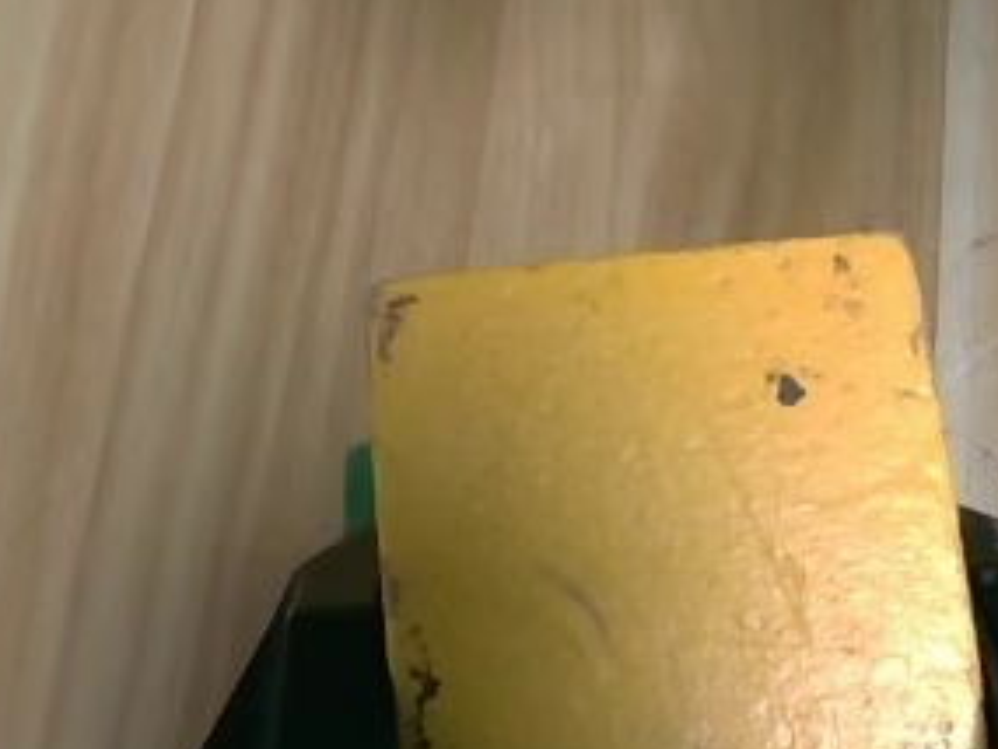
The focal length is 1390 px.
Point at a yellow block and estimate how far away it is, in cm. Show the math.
Pixel: (670, 533)
Opposite edges: (385, 579), (953, 525)
Size in pixels = √((953 − 385)² + (579 − 525)²) = 571 px
Actual size ≈ 3.9 cm
Depth = focal length × actual size / size in pixels = 1390 × 3.9 / 571 = 9.5 cm
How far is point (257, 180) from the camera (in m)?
0.25
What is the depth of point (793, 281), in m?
0.10
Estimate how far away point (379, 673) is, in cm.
9.5
